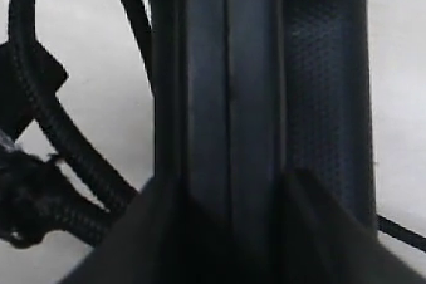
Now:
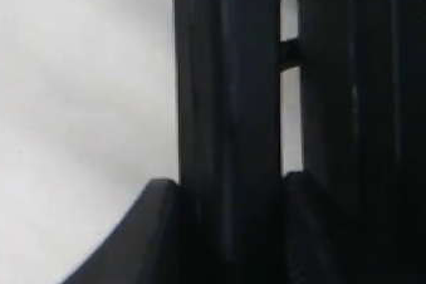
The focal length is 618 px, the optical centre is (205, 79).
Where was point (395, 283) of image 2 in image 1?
on the gripper
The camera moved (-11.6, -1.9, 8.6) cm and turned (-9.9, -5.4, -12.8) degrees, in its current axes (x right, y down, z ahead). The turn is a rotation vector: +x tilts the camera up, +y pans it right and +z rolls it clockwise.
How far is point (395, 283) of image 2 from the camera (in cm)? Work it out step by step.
In image 1: it moves with the camera, so can't triangulate
Depth: about 8.0 cm
